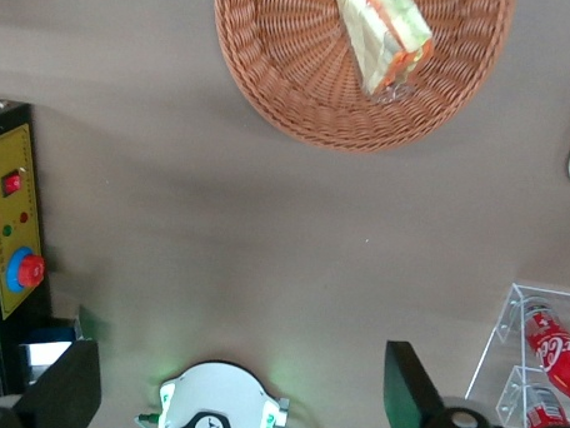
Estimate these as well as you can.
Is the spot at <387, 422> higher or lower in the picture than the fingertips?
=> Lower.
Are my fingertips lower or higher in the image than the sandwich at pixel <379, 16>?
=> Lower.
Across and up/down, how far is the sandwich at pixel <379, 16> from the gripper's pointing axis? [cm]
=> Right 10 centimeters, up 16 centimeters.
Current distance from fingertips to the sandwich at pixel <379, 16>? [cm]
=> 37 centimeters.
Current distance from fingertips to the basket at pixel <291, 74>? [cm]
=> 44 centimeters.
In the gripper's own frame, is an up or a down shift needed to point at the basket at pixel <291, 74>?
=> Up.
